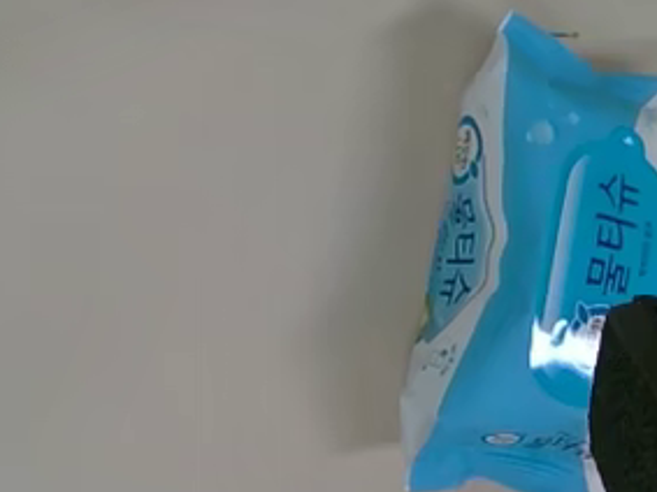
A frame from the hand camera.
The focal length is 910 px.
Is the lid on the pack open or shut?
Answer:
The lid on the pack looks shut.
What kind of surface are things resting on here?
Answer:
A plain, light grey or off-white surface
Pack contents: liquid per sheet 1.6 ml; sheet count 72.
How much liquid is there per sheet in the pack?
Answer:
There is 1.6 ml of liquid per sheet.
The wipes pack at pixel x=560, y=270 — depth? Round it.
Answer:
Approximately 10 inches.
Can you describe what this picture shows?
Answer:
A blue and white pack of wet wipes with Korean writing lies at the right on a plain pale surface, with a dark object partly covering it at the edge.
